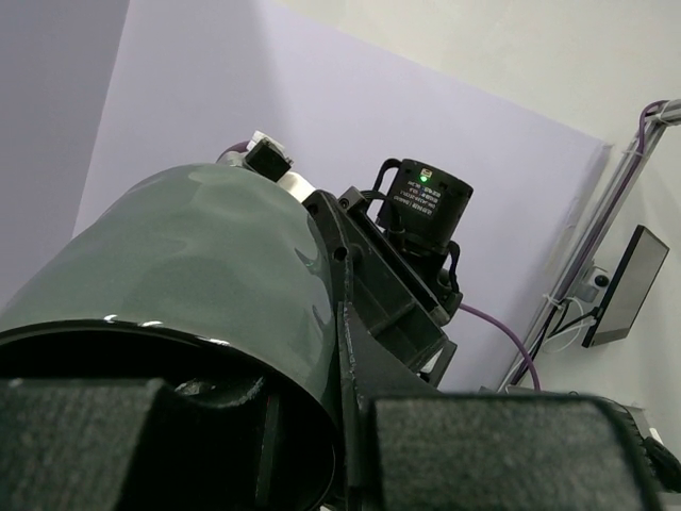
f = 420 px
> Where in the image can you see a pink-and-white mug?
I don't see any pink-and-white mug in this image.
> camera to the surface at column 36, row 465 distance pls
About 1.2 inches
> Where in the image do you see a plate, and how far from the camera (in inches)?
There isn't a plate in this view.
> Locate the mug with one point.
column 192, row 266
